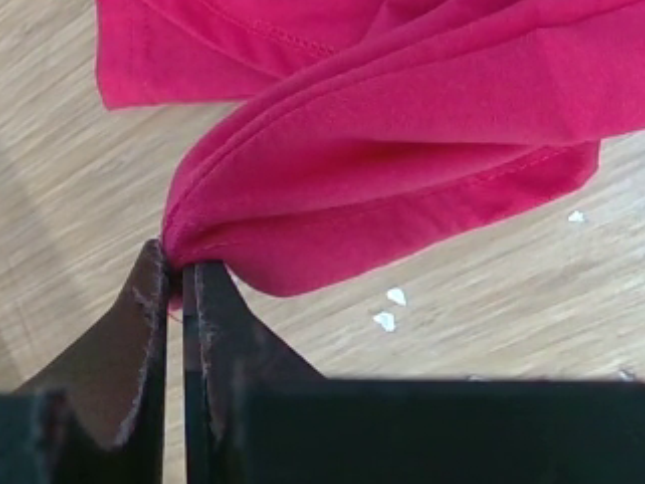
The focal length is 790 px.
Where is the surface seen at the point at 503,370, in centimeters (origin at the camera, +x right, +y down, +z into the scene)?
(6.1, 4.3, 28.9)

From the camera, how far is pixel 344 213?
7.64 inches

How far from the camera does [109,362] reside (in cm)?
9.0

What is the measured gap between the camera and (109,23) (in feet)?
0.934

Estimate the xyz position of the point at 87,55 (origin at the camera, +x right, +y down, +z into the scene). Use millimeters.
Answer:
(-94, -75, 303)

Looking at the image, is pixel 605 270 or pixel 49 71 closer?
pixel 605 270

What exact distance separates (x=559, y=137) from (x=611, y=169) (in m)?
0.072

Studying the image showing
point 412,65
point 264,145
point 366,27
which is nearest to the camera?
point 264,145

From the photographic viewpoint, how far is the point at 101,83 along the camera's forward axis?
289mm

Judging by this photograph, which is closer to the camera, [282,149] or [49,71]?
[282,149]

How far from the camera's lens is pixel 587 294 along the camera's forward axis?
10.86 inches

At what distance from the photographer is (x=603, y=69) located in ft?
0.664

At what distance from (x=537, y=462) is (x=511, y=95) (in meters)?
0.172

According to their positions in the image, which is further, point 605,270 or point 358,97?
point 605,270

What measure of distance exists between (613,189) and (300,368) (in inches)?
7.91

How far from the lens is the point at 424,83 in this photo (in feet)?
0.630

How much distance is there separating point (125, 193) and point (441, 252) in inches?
4.91

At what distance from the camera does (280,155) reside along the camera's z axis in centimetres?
17.4

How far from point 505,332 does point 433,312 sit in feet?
0.081

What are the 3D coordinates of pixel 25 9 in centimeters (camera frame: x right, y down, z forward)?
(-12.2, -9.6, 30.5)

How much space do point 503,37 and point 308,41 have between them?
8.4 centimetres

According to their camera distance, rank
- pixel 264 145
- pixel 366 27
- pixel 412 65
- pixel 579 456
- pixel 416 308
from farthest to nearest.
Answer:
pixel 416 308
pixel 366 27
pixel 412 65
pixel 264 145
pixel 579 456

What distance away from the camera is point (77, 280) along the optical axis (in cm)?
32.7
